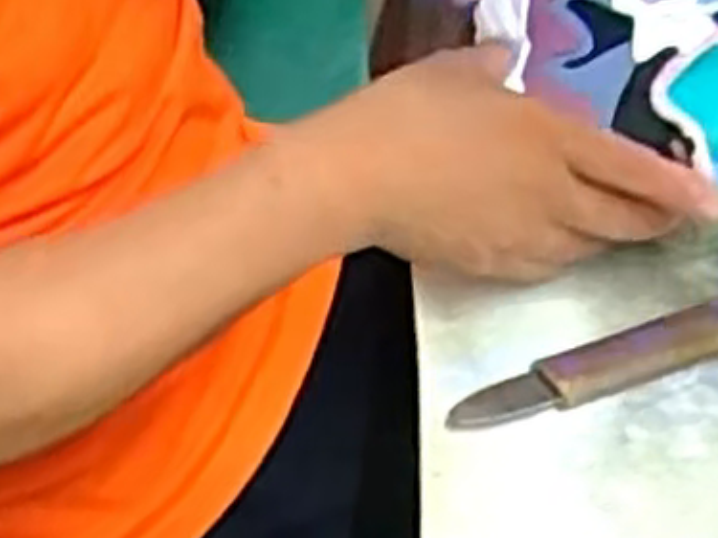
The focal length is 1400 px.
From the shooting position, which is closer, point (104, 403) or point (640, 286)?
point (104, 403)

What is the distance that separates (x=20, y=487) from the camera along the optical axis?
2.404 feet

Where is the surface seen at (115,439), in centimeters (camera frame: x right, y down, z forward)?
(-13.0, 9.1, 73.9)

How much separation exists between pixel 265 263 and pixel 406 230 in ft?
0.214

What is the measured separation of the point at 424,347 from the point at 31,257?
0.190 m

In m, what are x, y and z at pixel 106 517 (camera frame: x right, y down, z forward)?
(-0.138, 0.135, 0.750)

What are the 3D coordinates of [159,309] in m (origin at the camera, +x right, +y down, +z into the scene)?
(-0.080, 0.016, 0.562)

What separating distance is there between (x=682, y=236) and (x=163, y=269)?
0.280 meters

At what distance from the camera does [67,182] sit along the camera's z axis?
69.0cm

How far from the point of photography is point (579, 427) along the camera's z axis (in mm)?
599

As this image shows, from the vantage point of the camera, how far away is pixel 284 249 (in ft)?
1.929

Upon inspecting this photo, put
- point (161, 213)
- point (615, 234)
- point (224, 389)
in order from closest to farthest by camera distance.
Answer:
point (161, 213) → point (615, 234) → point (224, 389)

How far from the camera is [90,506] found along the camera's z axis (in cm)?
74.3

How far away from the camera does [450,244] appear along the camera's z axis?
2.003ft

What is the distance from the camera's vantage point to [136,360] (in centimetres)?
57.3

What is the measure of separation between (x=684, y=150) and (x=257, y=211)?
0.190 metres

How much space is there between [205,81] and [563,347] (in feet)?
0.897

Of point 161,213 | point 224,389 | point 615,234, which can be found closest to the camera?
point 161,213

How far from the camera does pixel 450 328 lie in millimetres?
657

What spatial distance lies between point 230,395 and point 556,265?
7.70 inches

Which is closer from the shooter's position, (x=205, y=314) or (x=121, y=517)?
(x=205, y=314)

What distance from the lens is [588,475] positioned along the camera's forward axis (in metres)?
0.577

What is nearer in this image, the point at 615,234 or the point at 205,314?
the point at 205,314
